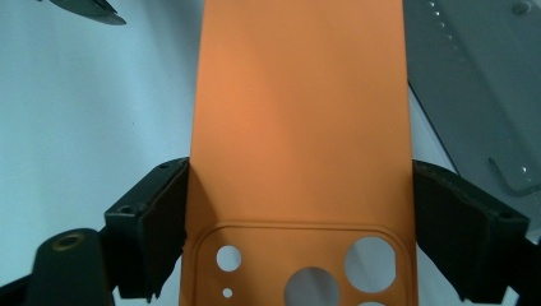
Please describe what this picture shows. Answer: The picture shows an orange phone case with round cutouts held between two black gripper fingers above a pale surface, with a grey object at the right.
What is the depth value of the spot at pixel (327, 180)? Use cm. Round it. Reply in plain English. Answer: I'd say 8 cm.
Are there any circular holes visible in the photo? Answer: Yes, there are circular holes visible near the bottom of the photo.
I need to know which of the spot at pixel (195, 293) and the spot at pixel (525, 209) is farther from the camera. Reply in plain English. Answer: That would be the spot at pixel (525, 209).
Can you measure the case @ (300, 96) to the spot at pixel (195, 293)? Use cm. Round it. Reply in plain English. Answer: They're about 6 cm apart.
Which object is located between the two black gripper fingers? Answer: An orange phone case is between the two black gripper fingers.
